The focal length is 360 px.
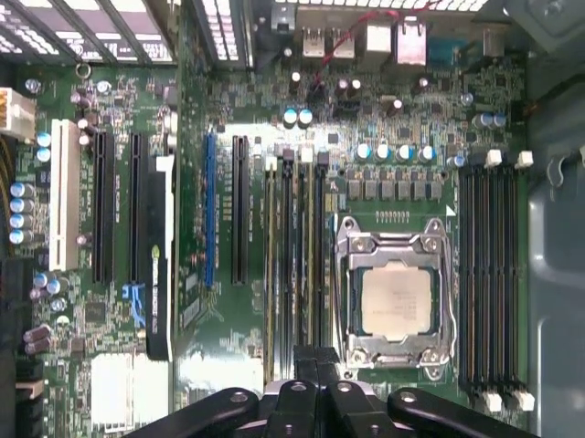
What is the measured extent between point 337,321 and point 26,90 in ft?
0.773

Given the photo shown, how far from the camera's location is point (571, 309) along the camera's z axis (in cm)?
20.4

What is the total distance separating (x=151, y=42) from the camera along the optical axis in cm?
19.6

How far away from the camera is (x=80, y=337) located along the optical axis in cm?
21.6

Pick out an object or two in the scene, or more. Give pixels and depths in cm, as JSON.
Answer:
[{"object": "processor socket", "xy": [398, 302], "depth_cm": 22.1}]

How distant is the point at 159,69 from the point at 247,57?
0.057 meters

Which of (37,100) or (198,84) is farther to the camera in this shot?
(37,100)

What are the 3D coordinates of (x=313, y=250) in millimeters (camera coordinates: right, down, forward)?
(14, 16, 224)

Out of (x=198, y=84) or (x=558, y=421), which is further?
(x=558, y=421)

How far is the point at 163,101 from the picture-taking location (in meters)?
0.223

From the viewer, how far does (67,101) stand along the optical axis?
21.8 centimetres

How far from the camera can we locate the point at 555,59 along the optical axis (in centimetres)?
19.7

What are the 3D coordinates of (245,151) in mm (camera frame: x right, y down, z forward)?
(-27, -44, 219)

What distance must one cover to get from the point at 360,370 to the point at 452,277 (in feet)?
0.271

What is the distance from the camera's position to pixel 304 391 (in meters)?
0.112

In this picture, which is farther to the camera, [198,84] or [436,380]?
[436,380]

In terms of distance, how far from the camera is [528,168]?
0.731ft

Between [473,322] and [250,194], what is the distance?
16.3cm
